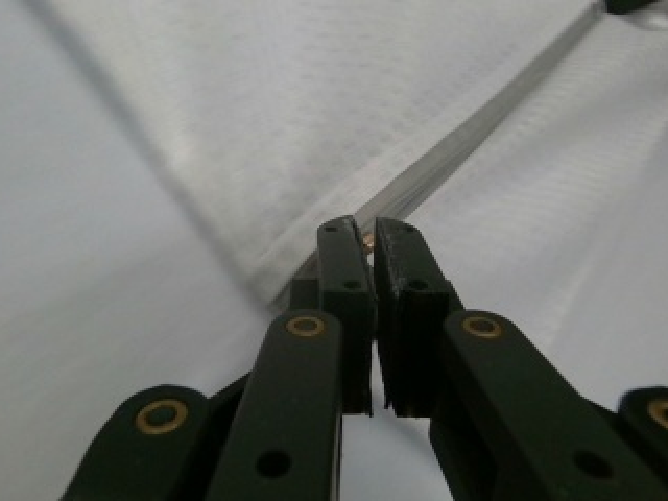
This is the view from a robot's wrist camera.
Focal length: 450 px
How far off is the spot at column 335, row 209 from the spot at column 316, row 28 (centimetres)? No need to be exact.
distance from the spot at column 316, row 28 to the spot at column 335, row 209 is roughly 7 cm
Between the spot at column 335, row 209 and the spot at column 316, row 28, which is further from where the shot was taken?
Depth comparison of the spot at column 316, row 28 and the spot at column 335, row 209: the farther is the spot at column 316, row 28.
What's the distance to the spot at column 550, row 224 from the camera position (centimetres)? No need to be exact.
The distance from the camera to the spot at column 550, row 224 comes out to 19 cm.
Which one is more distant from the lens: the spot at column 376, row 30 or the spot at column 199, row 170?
Between the spot at column 376, row 30 and the spot at column 199, row 170, the more distant from the lens is the spot at column 376, row 30.
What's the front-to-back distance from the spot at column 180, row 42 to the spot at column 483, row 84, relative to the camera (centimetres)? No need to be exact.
Along the optical axis, the spot at column 483, row 84 lies beyond the spot at column 180, row 42 by 6 cm.
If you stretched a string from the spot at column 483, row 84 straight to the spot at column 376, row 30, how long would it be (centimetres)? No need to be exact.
The spot at column 483, row 84 and the spot at column 376, row 30 are 5 cm apart.
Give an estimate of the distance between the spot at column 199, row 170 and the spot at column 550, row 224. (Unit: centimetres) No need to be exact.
The direct distance between the spot at column 199, row 170 and the spot at column 550, row 224 works out to 14 cm.
